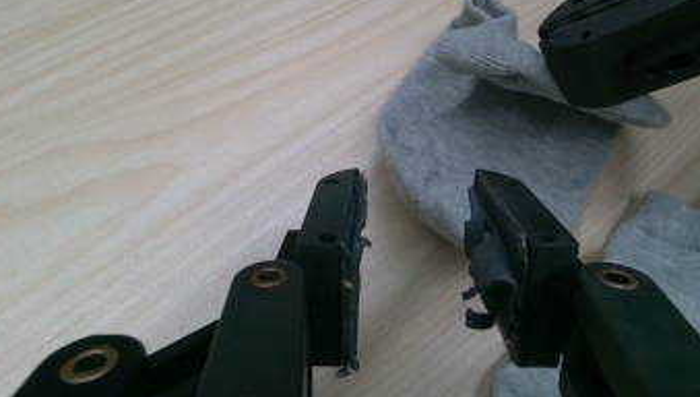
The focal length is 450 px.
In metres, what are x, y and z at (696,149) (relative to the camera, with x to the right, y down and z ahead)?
(0.134, -0.019, 0.163)

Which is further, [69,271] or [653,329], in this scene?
[69,271]

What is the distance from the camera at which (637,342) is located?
0.055 meters

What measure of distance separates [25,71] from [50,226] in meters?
0.066

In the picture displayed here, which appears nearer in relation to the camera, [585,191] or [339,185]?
[339,185]

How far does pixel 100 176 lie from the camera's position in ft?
0.483

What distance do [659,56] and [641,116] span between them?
0.147ft

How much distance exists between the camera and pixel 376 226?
14.3cm

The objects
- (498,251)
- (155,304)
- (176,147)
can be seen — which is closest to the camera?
(498,251)

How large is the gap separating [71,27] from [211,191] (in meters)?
0.094

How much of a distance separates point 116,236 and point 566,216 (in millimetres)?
141

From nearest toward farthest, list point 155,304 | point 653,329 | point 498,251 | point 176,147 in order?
1. point 653,329
2. point 498,251
3. point 155,304
4. point 176,147

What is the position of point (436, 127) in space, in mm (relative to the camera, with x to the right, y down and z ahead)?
(29, -24, 148)

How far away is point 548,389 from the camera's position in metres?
0.116

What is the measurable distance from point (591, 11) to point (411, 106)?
0.059 m

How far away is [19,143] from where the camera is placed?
0.498 feet

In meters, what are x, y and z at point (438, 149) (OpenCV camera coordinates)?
(0.029, -0.016, 0.143)

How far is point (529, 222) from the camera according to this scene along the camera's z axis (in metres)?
0.077

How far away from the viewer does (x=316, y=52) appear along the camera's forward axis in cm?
17.7

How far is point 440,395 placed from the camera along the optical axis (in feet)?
0.394

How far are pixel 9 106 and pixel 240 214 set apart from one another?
0.090 meters

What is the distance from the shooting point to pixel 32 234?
13.7 centimetres

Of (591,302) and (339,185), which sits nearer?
(591,302)
